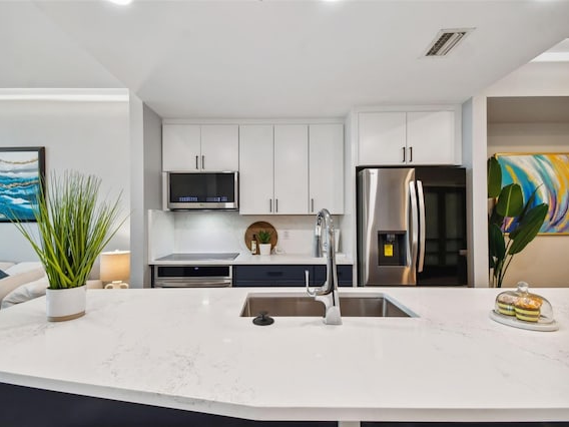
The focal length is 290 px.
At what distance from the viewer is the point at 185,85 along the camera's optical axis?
2.23 meters

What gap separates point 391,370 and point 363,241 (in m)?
1.96

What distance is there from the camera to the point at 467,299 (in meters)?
1.40

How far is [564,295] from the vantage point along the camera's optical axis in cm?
149

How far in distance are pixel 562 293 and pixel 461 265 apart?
43.2 inches

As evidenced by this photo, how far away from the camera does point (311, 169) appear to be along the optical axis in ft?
9.94

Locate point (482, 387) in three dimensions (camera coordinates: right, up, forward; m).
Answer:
(0.44, -0.39, 0.67)

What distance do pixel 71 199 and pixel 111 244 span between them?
2501 millimetres

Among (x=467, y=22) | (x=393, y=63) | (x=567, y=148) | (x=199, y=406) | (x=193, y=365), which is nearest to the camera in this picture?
(x=199, y=406)

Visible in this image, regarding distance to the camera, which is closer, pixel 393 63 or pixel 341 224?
pixel 393 63

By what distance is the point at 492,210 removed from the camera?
3.20 meters

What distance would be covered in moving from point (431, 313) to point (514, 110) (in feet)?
9.04

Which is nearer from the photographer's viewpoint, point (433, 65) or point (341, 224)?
point (433, 65)

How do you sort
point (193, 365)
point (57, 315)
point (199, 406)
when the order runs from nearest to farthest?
point (199, 406), point (193, 365), point (57, 315)

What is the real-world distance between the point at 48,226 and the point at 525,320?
1.72 meters

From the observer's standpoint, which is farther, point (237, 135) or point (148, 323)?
point (237, 135)

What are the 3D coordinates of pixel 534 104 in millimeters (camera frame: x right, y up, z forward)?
(2303, 1006, 2770)

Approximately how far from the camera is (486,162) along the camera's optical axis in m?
2.66

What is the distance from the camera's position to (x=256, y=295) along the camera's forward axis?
146 cm

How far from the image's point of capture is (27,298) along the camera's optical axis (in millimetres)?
1955

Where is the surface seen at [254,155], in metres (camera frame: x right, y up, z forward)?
(-0.32, 0.61, 3.00)

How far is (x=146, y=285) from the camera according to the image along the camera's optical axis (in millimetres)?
2604

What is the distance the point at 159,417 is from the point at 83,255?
65 cm
